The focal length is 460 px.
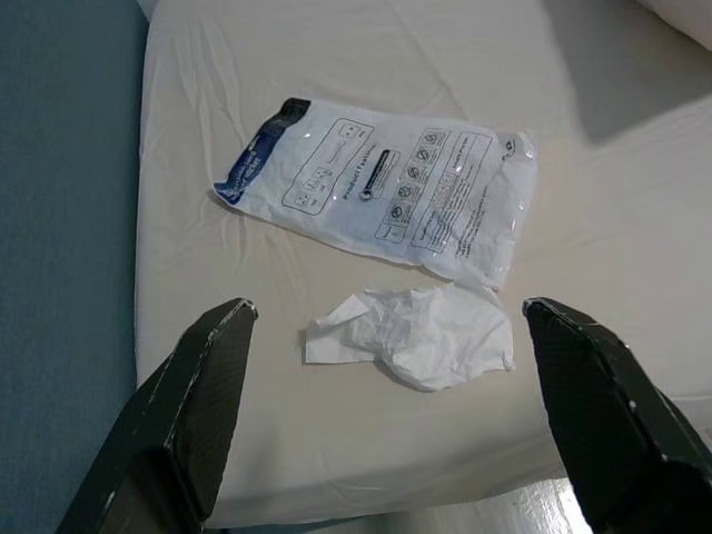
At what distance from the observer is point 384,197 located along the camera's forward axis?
461 millimetres

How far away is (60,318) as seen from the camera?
1.229 ft

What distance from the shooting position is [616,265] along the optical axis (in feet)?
1.254

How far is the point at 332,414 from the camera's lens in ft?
1.226

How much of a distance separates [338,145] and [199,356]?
18.00 inches

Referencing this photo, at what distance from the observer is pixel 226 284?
0.455m

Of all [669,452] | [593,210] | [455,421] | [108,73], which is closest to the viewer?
[669,452]

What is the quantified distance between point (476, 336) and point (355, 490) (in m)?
0.154

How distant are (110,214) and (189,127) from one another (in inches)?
6.35

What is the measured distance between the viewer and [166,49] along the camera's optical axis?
0.682 meters

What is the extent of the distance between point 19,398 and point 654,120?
0.584 m

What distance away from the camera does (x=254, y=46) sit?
2.128 feet

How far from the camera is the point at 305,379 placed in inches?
15.42

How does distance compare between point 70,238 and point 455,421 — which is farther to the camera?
point 70,238

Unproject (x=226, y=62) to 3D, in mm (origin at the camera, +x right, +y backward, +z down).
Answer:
(-187, -641, -288)

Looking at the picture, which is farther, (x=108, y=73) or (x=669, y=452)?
(x=108, y=73)

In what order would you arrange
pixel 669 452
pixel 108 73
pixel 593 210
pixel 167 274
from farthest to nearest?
pixel 108 73, pixel 167 274, pixel 593 210, pixel 669 452

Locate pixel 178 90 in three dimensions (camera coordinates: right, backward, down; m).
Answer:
(-0.250, -0.628, -0.244)

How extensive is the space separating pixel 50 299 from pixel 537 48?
553mm

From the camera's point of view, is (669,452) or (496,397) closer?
(669,452)

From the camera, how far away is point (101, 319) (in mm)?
430

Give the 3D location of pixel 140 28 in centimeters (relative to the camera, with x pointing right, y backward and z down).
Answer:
(-34.6, -71.9, -37.8)

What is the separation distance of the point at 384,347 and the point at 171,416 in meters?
0.309
